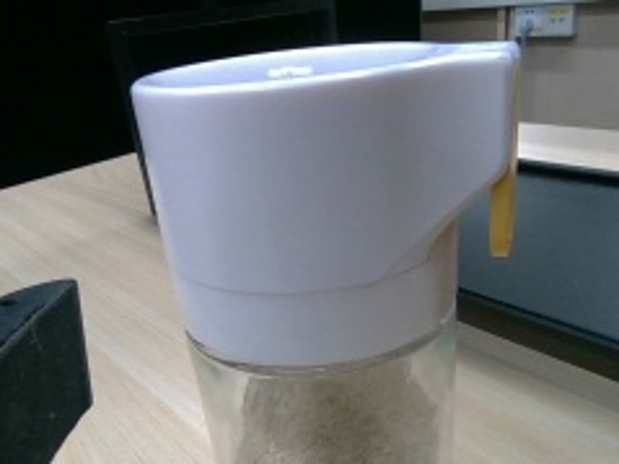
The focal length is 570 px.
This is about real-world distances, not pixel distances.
The distance of point column 229, row 351 from point column 102, row 369 is about 168 mm.
The camera depth at point column 102, row 369 is 247 mm.
From where the picture was taken, point column 283, row 232 is about 88 mm away.
Depth comparison of point column 413, row 193 and point column 40, row 136: the farther is point column 40, row 136.
Between point column 389, row 9 and point column 229, row 351, the one that comes first in depth is point column 229, row 351.
The camera depth at point column 6, row 68 is 1122 mm.
Point column 389, row 9 and point column 283, row 232 are 1392 mm apart.
Point column 40, row 136 and point column 413, row 193 are 1271 mm apart.
